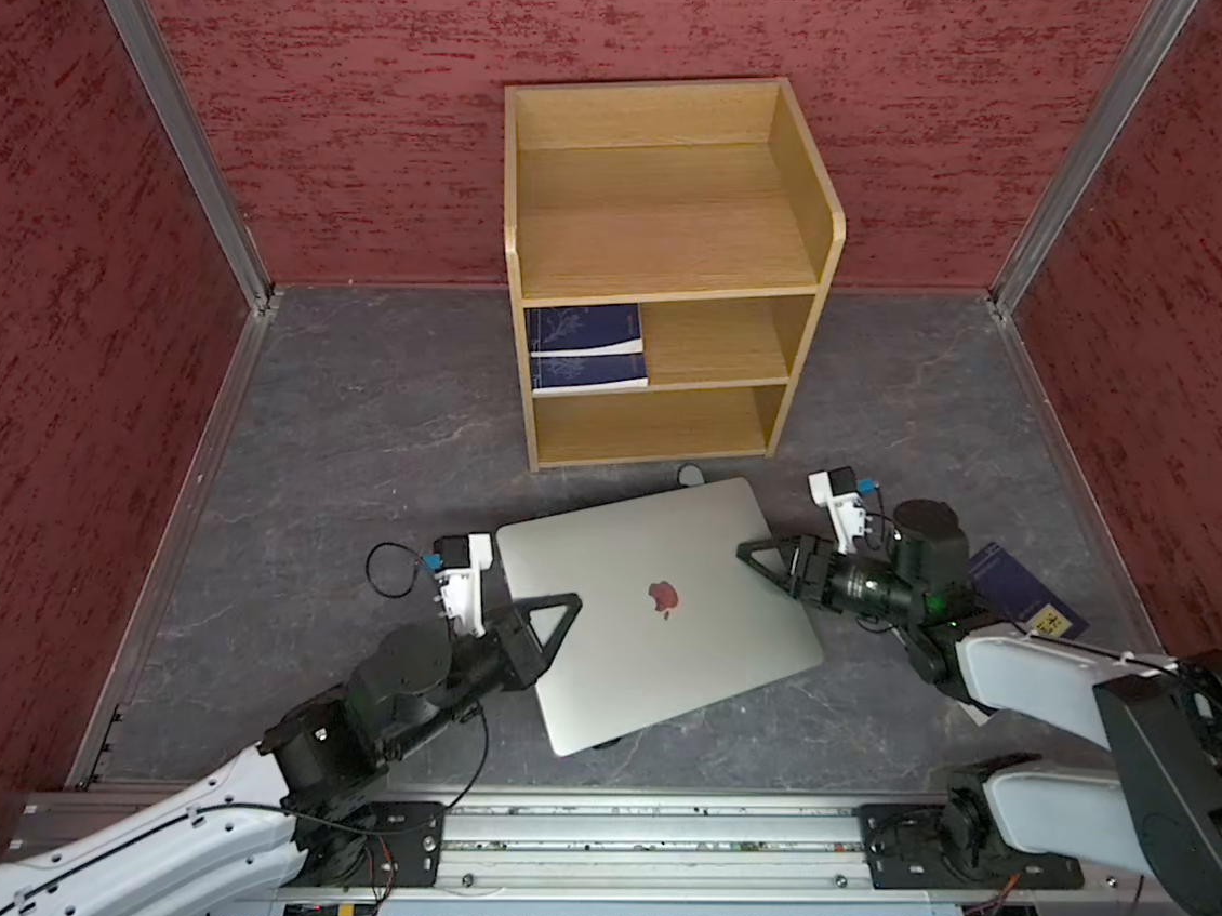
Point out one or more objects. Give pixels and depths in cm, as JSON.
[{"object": "blue book in shelf", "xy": [571, 348], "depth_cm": 90.3}, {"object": "wooden shelf unit", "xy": [672, 244], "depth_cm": 82.8}]
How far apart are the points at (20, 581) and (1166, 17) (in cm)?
136.8
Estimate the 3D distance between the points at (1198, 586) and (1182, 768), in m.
0.560
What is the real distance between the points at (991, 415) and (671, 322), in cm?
50.6
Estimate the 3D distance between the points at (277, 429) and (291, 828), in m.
0.593
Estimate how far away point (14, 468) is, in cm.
75.2
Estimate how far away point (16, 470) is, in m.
0.757
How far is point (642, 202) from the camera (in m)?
0.885
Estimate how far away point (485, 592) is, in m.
0.704
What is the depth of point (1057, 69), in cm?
98.1
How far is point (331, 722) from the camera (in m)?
0.616
